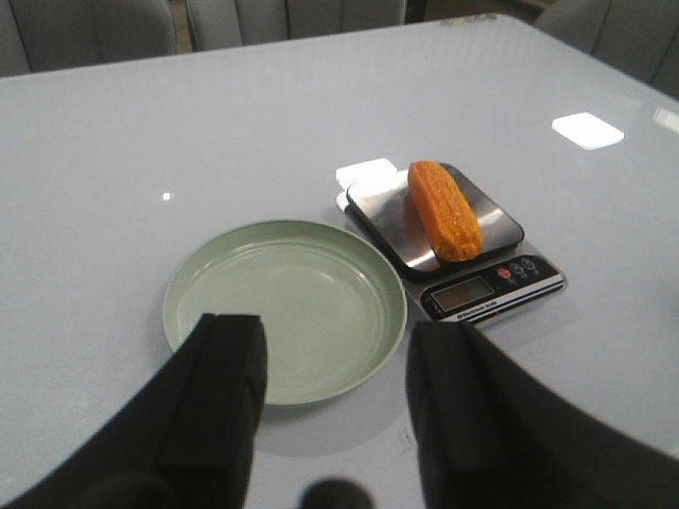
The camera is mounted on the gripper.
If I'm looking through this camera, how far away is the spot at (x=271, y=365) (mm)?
about 404 millimeters
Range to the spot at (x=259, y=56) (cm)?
about 86.4 centimeters
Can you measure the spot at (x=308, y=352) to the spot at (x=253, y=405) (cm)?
about 32.5 centimeters
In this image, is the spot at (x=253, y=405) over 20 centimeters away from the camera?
no
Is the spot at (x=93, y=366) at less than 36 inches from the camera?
yes
